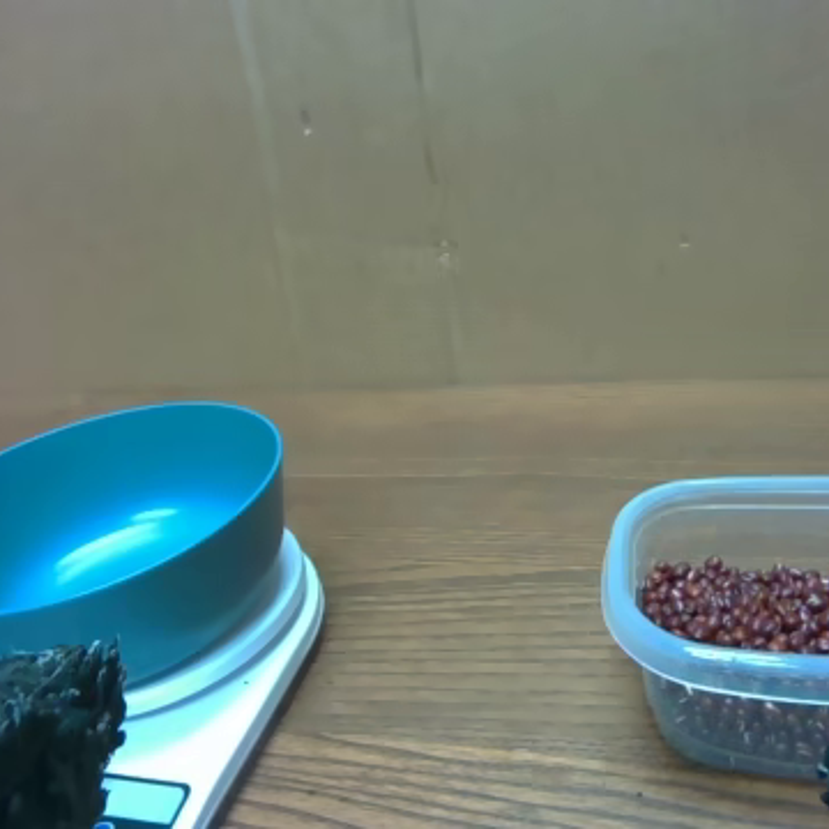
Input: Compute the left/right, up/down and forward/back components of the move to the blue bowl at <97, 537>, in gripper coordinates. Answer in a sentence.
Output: It's 0.210 metres left, 0.154 metres down and 0.258 metres forward in the gripper's frame.
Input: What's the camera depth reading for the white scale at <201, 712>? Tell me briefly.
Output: Maybe 0.311 metres.
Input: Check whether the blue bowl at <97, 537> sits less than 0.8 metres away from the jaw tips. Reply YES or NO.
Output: YES
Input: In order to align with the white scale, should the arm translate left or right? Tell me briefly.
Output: Left, I think.
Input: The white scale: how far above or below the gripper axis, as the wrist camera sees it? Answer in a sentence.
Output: Nudge it 0.173 metres down.
